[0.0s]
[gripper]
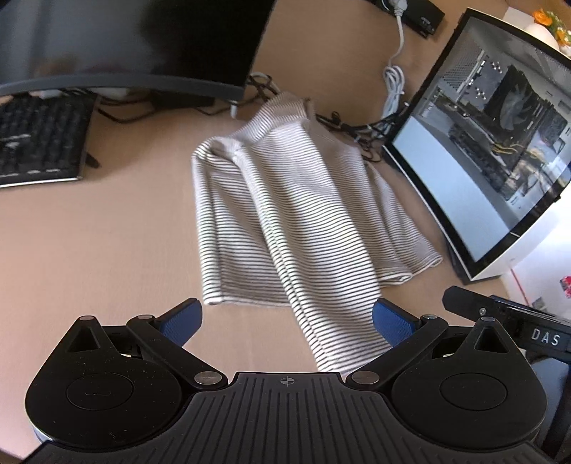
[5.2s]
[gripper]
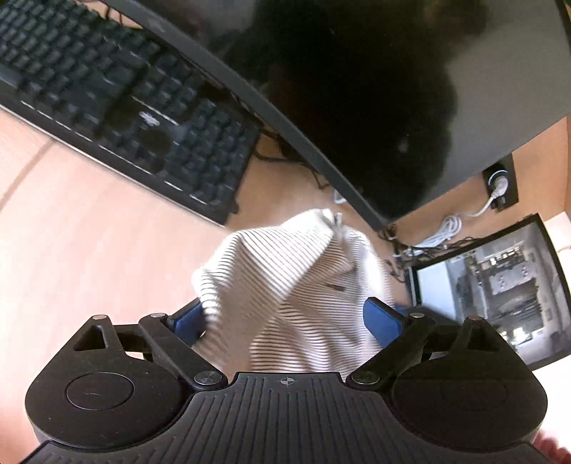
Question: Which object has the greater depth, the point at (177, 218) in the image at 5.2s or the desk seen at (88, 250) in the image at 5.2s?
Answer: The point at (177, 218) in the image at 5.2s

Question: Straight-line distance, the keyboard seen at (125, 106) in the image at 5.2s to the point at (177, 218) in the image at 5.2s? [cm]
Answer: ~11.0 centimetres

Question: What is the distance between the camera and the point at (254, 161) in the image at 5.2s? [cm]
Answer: ~32.8 centimetres

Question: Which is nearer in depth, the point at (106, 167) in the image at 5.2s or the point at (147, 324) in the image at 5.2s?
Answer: The point at (147, 324) in the image at 5.2s

